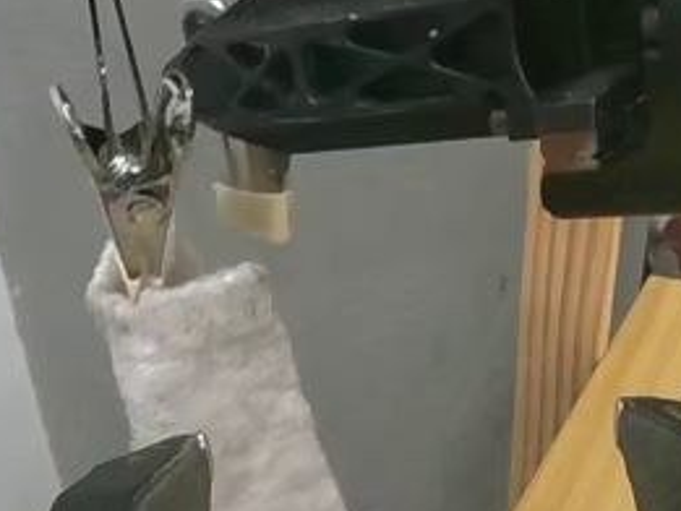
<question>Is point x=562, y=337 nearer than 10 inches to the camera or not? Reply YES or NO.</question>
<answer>NO.</answer>
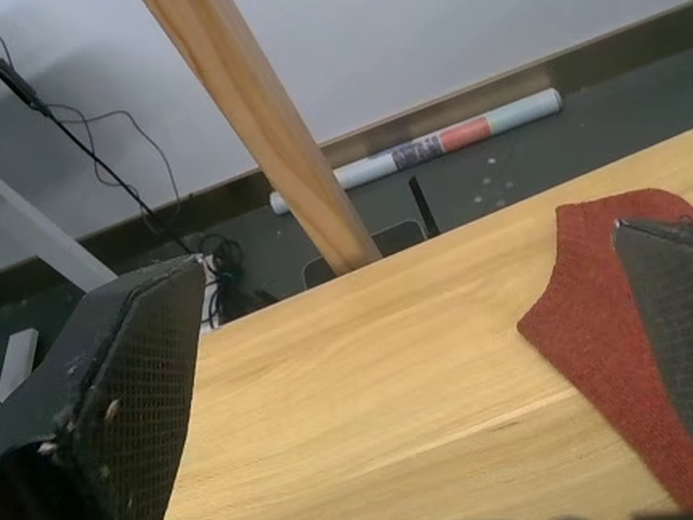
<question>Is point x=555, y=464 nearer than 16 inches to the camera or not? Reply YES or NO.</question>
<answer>YES.</answer>
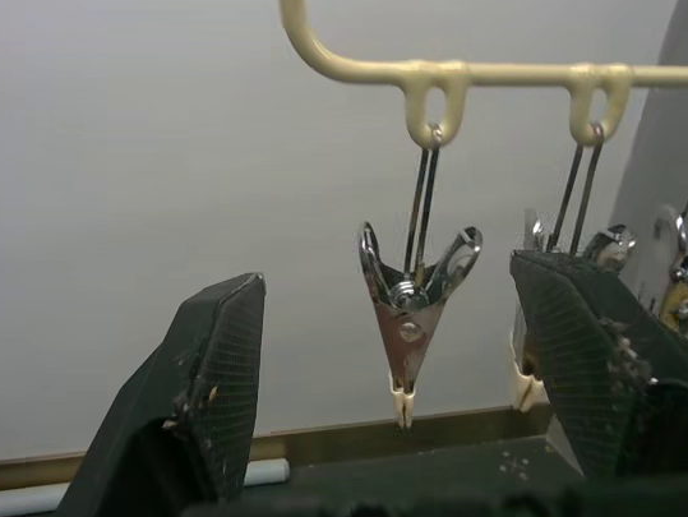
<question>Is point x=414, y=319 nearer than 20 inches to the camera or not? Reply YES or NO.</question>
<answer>YES.</answer>
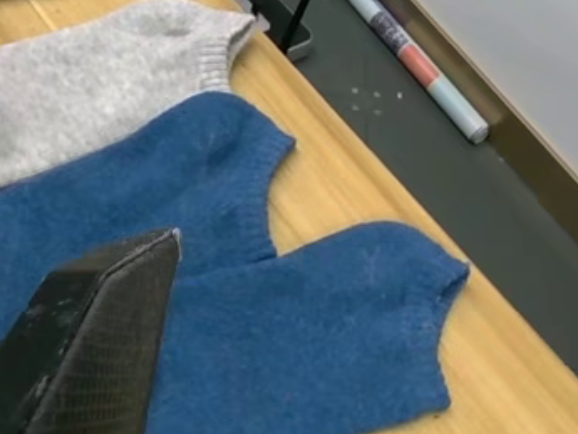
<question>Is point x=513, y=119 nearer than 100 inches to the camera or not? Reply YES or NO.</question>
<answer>YES.</answer>
